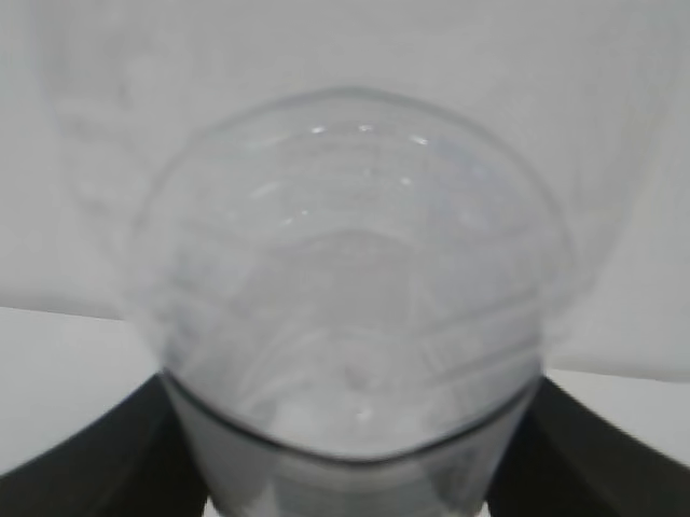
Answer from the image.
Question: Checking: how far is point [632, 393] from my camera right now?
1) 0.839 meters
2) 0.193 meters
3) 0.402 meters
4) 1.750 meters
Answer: 3) 0.402 meters

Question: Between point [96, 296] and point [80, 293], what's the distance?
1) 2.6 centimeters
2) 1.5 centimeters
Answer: 2) 1.5 centimeters

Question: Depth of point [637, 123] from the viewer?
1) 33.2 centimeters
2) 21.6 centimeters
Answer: 1) 33.2 centimeters

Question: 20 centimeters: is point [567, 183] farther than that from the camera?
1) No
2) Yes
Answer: 2) Yes

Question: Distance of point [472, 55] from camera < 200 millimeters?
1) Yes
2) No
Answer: 2) No

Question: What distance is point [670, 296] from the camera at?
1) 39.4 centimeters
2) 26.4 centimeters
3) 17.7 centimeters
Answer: 1) 39.4 centimeters

